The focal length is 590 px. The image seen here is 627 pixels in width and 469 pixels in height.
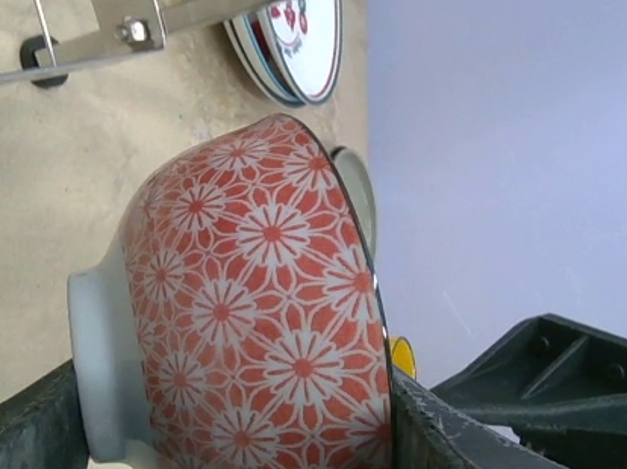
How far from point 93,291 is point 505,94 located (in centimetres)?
66.9

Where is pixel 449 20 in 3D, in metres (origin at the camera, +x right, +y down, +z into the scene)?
(0.164, -0.261, 0.750)

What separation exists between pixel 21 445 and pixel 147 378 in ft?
0.087

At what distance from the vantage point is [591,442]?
251 mm

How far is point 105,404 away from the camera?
0.116m

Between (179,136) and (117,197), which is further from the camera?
(179,136)

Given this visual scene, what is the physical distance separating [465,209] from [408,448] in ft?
2.052

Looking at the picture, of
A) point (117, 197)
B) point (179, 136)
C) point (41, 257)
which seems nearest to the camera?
point (41, 257)

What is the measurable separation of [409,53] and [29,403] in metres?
0.728

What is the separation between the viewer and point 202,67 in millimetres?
397

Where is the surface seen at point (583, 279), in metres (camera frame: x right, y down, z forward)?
(0.287, 0.048, 0.647)

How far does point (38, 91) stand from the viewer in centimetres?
26.6

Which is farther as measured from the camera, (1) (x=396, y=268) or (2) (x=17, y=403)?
(1) (x=396, y=268)

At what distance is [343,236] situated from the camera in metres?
0.110

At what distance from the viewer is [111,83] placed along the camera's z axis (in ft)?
1.028

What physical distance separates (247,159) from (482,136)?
0.633 m

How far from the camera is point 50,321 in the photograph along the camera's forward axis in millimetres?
262

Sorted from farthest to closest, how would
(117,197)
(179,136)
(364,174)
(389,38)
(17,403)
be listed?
(389,38)
(364,174)
(179,136)
(117,197)
(17,403)

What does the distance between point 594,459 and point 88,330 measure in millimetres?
224

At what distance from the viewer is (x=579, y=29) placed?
693 millimetres

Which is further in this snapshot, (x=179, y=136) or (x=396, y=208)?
(x=396, y=208)

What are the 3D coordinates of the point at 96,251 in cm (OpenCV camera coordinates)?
(-11.1, 0.9, 29.4)

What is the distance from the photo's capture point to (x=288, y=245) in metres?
0.109
